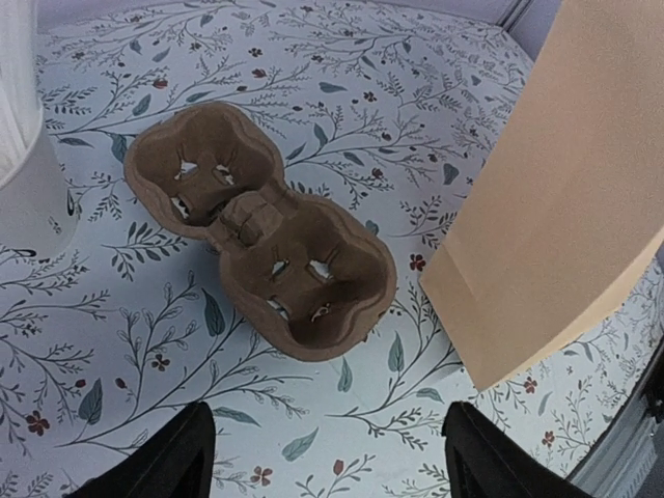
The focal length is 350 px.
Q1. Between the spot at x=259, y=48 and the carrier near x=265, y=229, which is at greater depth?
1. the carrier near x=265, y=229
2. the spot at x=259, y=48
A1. 2

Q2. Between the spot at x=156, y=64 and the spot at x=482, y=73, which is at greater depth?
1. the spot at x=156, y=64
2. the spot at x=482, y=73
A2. 2

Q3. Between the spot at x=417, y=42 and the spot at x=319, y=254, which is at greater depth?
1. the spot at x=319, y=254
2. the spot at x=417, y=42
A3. 2

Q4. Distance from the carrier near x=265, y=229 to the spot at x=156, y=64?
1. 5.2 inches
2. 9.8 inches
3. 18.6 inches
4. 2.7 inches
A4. 2

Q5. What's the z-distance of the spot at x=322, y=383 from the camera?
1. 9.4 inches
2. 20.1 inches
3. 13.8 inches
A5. 1

